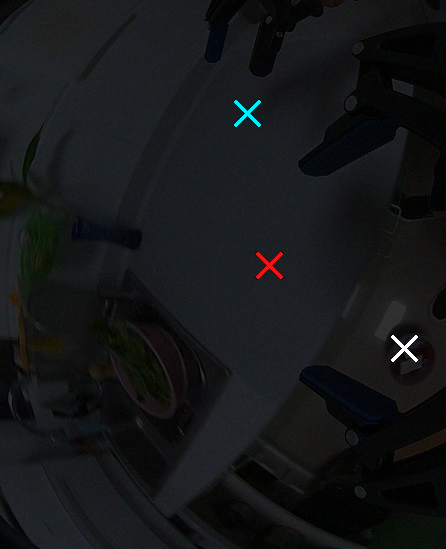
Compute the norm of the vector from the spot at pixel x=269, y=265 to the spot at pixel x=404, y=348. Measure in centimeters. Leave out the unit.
86.3
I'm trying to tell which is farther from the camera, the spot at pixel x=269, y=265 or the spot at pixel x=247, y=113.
spot at pixel x=247, y=113
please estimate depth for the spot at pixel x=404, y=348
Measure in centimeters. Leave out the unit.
69.5
